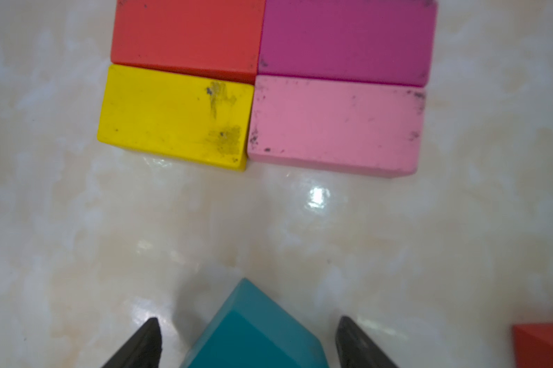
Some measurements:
Tell me how long the yellow brick @ [175, 115] is, end to end. [metres] Return JSON.
=> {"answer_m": 0.060}
Which is closer to the camera if you compare the teal triangle and the red-orange brick @ [188, 36]? Return JSON.
=> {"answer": "teal triangle"}
Distance between the red-orange brick @ [188, 36] and the yellow brick @ [175, 115] please
[metres] Return JSON.
=> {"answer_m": 0.029}
